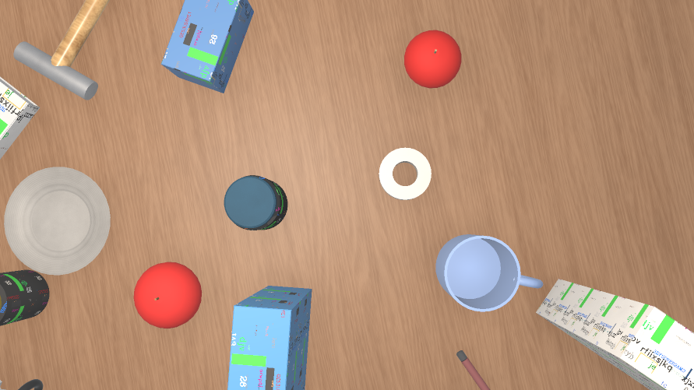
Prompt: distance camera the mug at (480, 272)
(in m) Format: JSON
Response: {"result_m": 0.840}

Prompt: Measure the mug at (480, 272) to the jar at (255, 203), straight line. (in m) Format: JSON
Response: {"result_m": 0.300}

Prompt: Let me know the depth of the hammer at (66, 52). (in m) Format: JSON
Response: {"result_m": 0.855}

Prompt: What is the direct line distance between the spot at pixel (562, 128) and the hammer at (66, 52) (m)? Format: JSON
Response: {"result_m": 0.649}

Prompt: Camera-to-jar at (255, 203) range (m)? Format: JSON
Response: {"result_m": 0.763}

